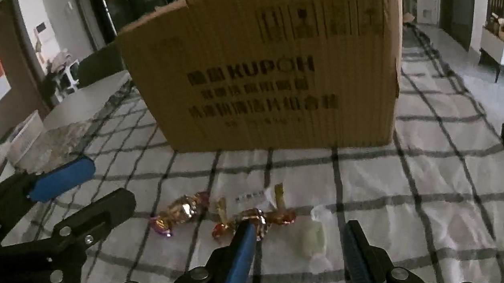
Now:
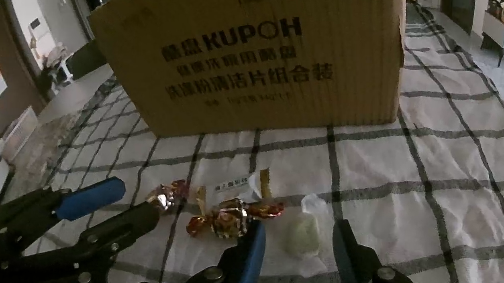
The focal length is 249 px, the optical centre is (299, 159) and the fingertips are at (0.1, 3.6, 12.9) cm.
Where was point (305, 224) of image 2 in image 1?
[314, 230]
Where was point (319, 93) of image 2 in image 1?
[326, 119]
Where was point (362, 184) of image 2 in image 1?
[361, 197]
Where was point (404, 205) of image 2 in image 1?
[397, 215]
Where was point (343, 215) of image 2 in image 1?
[346, 222]
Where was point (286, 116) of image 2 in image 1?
[296, 137]
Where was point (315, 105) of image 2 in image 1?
[321, 129]
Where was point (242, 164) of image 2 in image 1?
[258, 179]
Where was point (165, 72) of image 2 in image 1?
[189, 94]
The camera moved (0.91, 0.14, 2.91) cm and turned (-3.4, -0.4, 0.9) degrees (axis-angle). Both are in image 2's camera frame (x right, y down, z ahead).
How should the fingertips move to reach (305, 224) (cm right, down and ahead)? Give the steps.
Match in image 1: (314, 230)
Lens distortion: too large to triangulate
Depth by eye ~ 14.2 cm
Right of the camera = (x - centre x) * depth / focal length = (305 - 299) * 14.2 / 249 = 0.3 cm
Down from the camera = (y - centre y) * depth / focal length = (224 - 159) * 14.2 / 249 = 3.7 cm
Offset = (right, down, depth) - fingertips = (0.3, 3.7, 14.2) - (0.1, 3.6, 12.9) = (0.2, 0.1, 1.3) cm
Would closing now pinch that exact spot? maybe
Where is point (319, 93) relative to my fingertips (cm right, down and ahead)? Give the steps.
Match in image 1: (326, 119)
Lens distortion: too large to triangulate
Depth by eye ~ 17.1 cm
Right of the camera ~ 1.4 cm
Down from the camera ~ -4.7 cm
Offset = (right, down, depth) - fingertips = (1.4, -4.7, 17.1) - (0.1, 3.6, 12.9) = (1.3, -8.3, 4.2) cm
Would closing now pinch that exact spot? no
